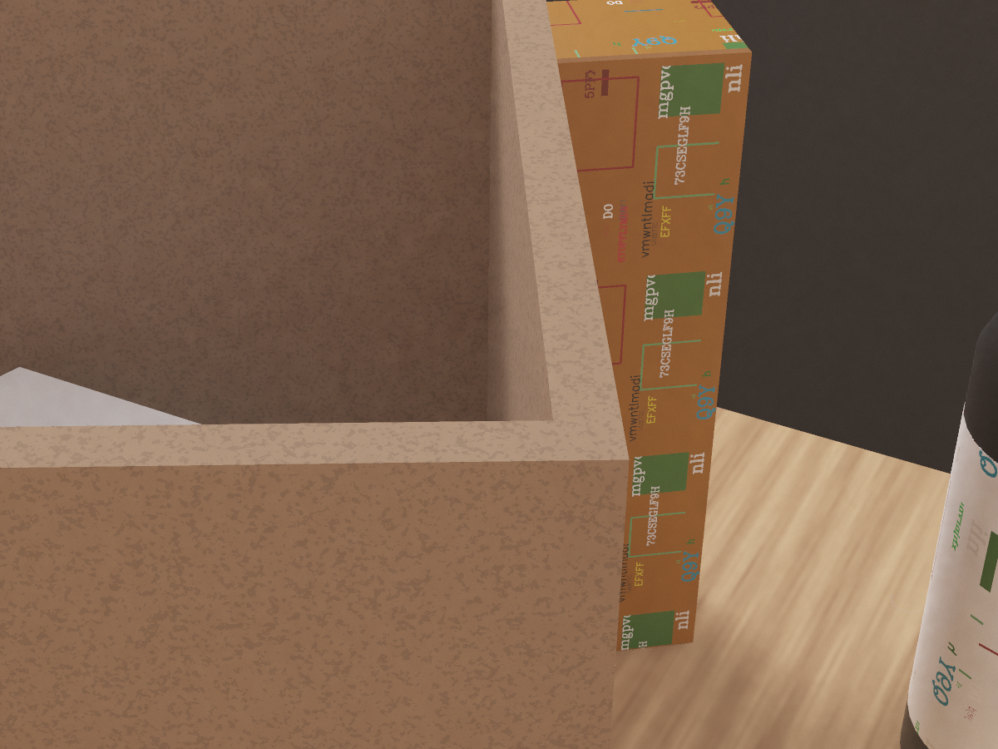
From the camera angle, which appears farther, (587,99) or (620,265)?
(620,265)

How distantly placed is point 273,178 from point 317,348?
4.6 cm

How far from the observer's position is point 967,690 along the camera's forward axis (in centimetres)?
41.6

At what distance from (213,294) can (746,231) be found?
56.7 cm

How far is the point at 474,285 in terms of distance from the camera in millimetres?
398

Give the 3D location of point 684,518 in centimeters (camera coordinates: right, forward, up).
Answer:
(5.1, 46.5, -4.0)

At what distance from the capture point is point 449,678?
0.207m

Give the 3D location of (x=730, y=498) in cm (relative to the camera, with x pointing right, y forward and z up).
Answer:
(7.5, 55.0, -4.0)

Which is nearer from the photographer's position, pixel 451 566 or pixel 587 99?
pixel 451 566

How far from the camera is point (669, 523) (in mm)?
465

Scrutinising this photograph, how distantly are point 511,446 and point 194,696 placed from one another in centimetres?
5.2

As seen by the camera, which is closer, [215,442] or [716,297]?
[215,442]

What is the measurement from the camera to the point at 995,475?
0.386 m

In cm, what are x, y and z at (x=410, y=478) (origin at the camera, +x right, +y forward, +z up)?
(-1.0, 19.0, -1.2)

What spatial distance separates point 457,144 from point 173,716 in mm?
196

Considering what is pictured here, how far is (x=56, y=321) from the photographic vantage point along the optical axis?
0.399 metres

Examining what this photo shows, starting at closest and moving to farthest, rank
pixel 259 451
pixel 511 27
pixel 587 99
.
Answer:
pixel 259 451, pixel 511 27, pixel 587 99

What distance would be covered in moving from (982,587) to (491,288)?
5.41 inches

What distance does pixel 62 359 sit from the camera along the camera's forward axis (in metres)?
0.404

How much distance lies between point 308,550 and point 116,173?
20.5 centimetres

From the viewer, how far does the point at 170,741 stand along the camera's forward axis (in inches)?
8.29

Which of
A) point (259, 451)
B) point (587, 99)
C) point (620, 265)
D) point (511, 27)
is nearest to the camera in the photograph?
point (259, 451)

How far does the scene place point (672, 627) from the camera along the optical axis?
0.486 m
